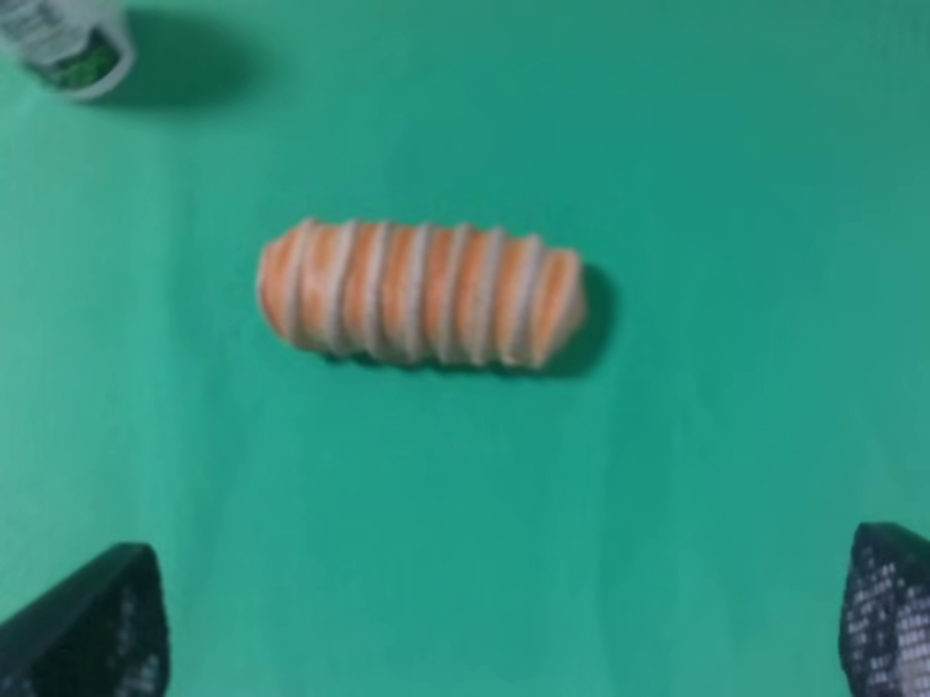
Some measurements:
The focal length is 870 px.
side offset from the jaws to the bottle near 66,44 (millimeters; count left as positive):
195
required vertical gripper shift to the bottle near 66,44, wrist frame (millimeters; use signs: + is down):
-50
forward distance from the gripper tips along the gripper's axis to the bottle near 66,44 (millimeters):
354
